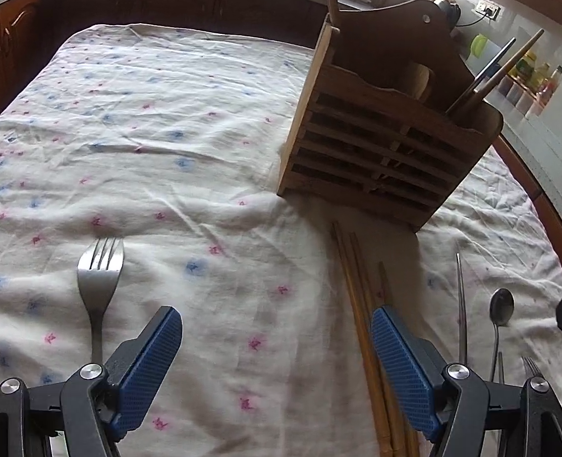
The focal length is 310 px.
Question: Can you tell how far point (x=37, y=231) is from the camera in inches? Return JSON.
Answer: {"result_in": 6.6}

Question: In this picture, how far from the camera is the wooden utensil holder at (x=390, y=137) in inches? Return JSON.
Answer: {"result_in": 8.1}

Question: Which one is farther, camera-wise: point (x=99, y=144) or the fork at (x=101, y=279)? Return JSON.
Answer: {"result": "point (x=99, y=144)"}

